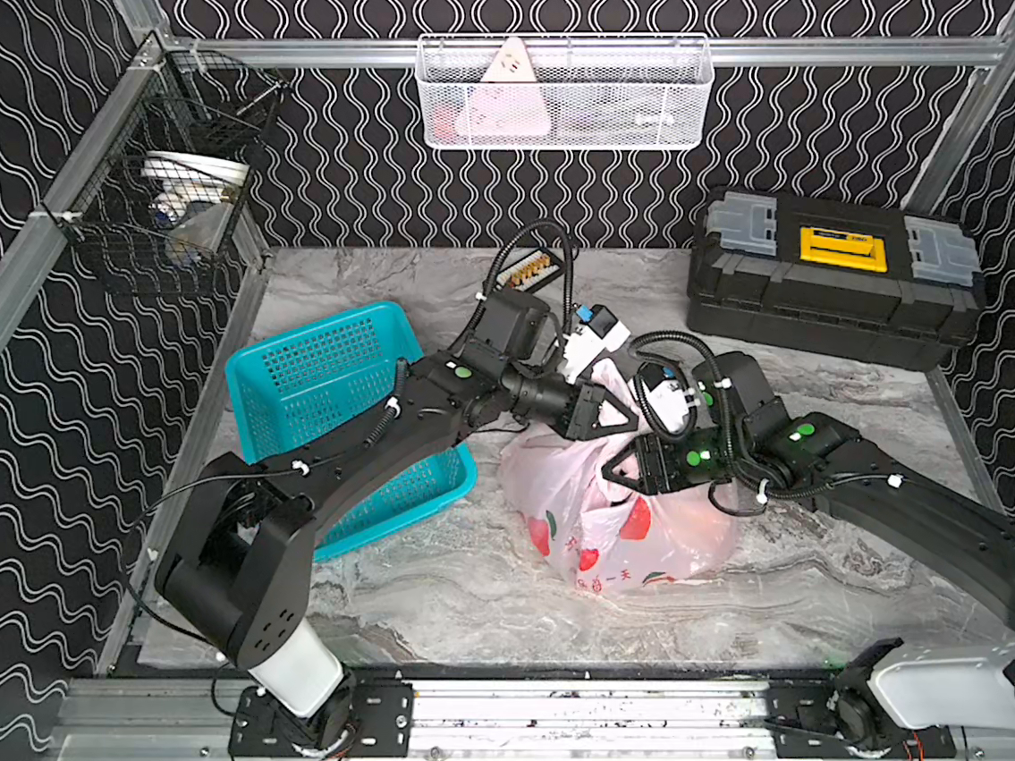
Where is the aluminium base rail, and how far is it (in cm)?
(507, 722), 76.9 cm
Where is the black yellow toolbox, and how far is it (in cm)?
(917, 276), 95.2 cm
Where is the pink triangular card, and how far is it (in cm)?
(487, 110), 88.9 cm
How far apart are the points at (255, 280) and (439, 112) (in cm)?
58.1
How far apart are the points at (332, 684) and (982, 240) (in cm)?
106.1
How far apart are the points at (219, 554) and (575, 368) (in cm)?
38.1
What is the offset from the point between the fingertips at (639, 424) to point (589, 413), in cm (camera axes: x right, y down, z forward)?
-6.0, -1.8, -3.9
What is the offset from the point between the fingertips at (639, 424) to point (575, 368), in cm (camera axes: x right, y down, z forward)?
-7.6, -6.6, -3.9
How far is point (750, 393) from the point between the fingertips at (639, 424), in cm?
14.9
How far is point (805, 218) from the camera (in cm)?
103.2
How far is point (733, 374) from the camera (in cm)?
64.6
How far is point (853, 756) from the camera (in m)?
0.73
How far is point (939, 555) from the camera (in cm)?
49.6
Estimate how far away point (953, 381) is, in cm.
109.3
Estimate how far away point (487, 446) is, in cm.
98.3
